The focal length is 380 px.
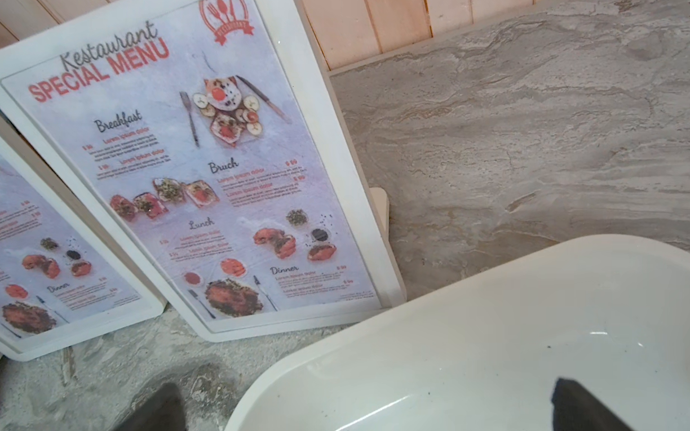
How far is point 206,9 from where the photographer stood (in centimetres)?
16.2

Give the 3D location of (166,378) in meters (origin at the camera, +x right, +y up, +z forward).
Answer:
(-0.145, -0.124, 0.331)

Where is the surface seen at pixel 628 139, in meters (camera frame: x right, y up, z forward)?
(0.215, 0.054, 0.268)

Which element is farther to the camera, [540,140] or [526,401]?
[540,140]

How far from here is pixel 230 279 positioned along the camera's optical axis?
0.889ft

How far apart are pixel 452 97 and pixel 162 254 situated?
0.28 meters

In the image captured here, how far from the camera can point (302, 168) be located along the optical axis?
0.20 meters

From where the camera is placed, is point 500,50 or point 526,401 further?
point 500,50

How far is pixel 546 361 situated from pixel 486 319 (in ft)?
0.16

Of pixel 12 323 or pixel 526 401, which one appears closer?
pixel 526 401

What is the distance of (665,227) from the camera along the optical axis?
232mm

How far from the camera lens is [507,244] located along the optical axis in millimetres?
266

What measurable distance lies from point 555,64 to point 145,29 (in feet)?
1.08

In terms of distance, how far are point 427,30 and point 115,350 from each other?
17.71 inches

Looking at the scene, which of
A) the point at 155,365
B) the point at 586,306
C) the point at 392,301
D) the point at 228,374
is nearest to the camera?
the point at 586,306

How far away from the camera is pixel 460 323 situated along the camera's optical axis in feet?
0.68

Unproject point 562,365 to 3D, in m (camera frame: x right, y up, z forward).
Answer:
(0.125, -0.079, 0.212)

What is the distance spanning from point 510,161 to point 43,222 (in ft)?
1.19

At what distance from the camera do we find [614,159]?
26.5cm

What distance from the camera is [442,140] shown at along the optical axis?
33.7 centimetres

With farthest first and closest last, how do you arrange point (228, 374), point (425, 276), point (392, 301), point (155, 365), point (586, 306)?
point (155, 365) → point (228, 374) → point (425, 276) → point (392, 301) → point (586, 306)

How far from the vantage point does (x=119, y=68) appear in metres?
0.19

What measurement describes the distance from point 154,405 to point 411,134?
1.006ft
